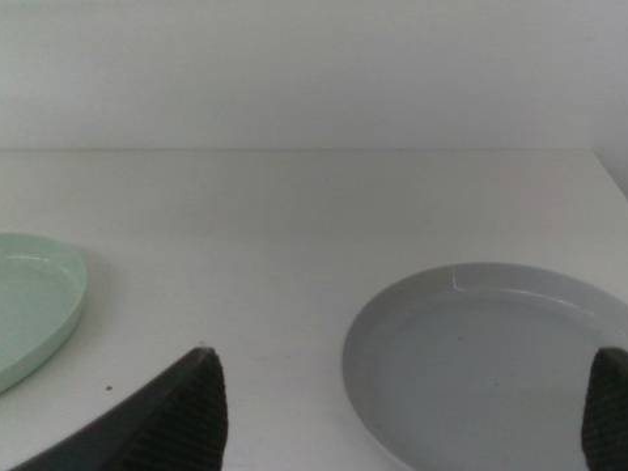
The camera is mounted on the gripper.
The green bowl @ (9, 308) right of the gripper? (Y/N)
N
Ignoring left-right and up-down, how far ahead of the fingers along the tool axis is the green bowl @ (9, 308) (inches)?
Approx. 9.8 in.
